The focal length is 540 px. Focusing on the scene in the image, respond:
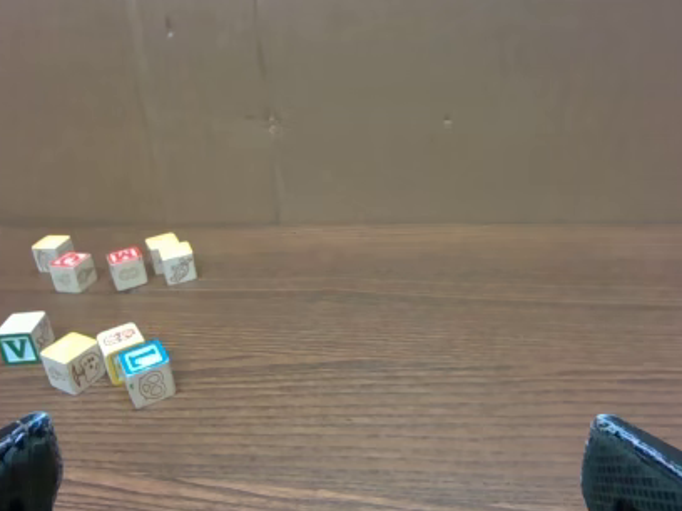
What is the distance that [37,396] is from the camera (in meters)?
0.389

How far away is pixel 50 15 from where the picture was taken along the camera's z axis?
57.1cm

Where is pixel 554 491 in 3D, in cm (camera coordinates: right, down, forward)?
(11.5, 12.8, 30.0)

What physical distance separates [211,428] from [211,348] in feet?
0.292

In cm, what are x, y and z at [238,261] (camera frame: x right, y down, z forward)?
(-10.9, 0.6, 56.8)

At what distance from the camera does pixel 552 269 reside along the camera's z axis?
51.9cm

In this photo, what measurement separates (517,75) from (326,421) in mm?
387

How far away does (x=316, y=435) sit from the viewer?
345 mm

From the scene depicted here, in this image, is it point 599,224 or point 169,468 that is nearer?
point 169,468

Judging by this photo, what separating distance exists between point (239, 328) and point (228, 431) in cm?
12.0

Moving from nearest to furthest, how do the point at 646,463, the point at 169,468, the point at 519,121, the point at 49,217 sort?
the point at 646,463 < the point at 169,468 < the point at 519,121 < the point at 49,217

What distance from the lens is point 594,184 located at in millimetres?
581

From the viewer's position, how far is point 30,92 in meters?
0.616

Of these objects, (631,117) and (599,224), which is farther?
(599,224)

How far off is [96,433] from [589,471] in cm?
34.0

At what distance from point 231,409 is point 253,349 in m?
0.069

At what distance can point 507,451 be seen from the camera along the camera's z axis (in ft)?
1.071

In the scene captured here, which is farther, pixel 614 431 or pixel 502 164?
pixel 502 164

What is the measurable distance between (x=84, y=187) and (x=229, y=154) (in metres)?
0.204

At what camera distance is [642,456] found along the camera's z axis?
8.0 centimetres

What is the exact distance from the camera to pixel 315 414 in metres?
0.362

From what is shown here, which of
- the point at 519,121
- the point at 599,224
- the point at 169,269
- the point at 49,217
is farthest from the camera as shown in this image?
the point at 49,217

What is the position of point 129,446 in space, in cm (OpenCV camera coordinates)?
(-13.6, 12.3, 34.2)
